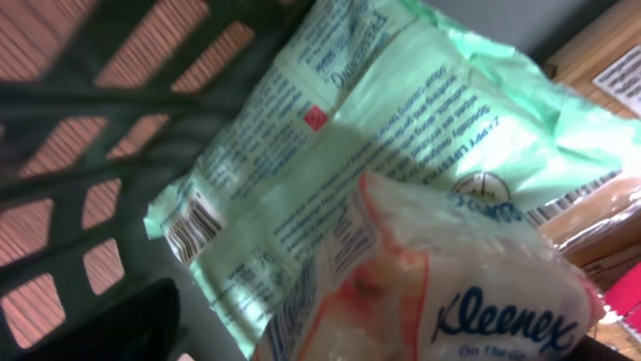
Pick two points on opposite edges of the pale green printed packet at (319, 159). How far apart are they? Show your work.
Actual size ≈ 12.2 cm
Edge pixels: (166, 235), (526, 57)
Apparent size = sqrt((526 - 166)^2 + (235 - 57)^2) = 402 px
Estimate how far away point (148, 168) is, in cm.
11.6
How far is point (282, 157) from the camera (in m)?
0.09
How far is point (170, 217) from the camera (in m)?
0.12
